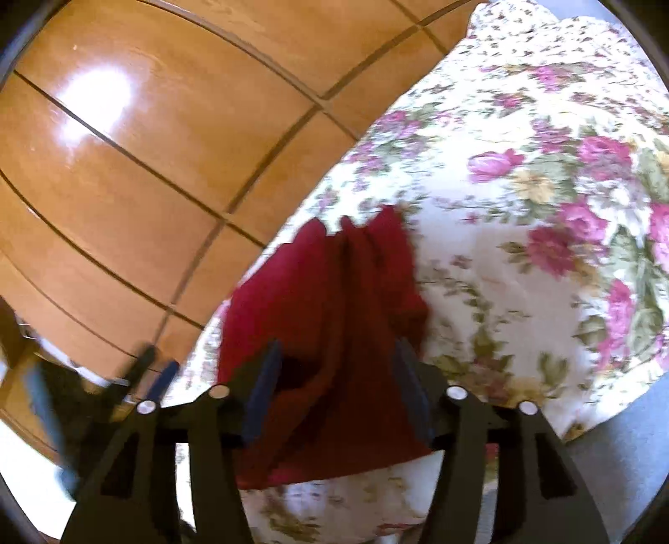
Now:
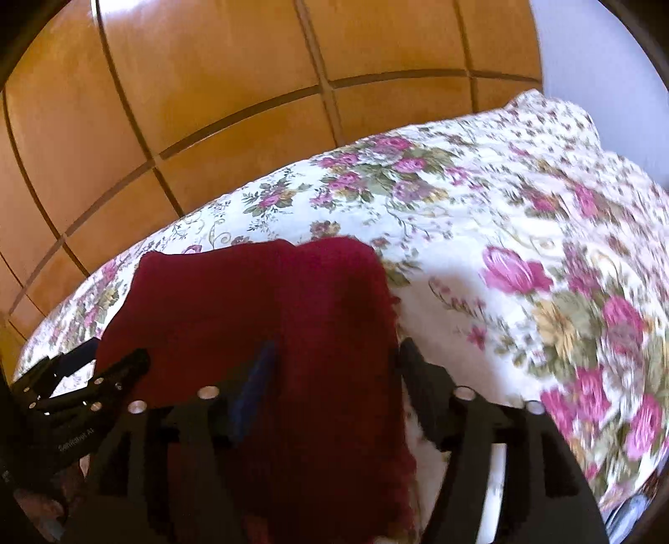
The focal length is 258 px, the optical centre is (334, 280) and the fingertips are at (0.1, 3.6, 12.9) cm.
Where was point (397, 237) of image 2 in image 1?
[409, 185]
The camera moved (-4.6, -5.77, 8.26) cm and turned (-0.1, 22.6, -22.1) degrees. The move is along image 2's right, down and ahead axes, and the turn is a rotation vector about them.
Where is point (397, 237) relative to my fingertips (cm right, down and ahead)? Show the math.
Same point in image 1: (409, 185)
Lens distortion: too large to triangulate
Estimated depth ≈ 23.5 cm
Right of the camera ≈ 6.0 cm
Down from the camera ≈ -4.1 cm
From the fingertips = (right, down, depth) − fingertips = (6.0, -4.1, 23.5) − (0.1, 3.6, 12.9) = (5.9, -7.7, 10.6) cm
Between the fingers? no
